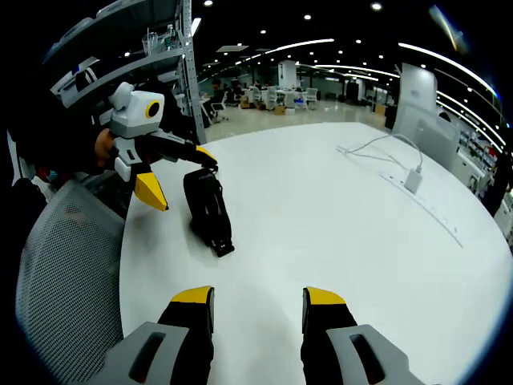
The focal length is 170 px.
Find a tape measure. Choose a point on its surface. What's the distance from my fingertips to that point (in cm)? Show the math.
Where the fingertips would meet: at (262, 282), depth ≈ 12.5 cm
Tape measure: at (207, 210), depth ≈ 20.5 cm
Forward = object depth − fingertip depth = 20.5 − 12.5 = 8.0 cm
Right of the fingertips ≈ -6.7 cm
Down from the fingertips ≈ -5.5 cm
Total distance = √(forward² + right² + down²) = √(8.0² + (-6.7)² + (-5.5)²) = 11.8 cm
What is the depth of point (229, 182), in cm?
32.1
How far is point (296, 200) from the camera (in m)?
0.271
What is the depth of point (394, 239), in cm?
19.3
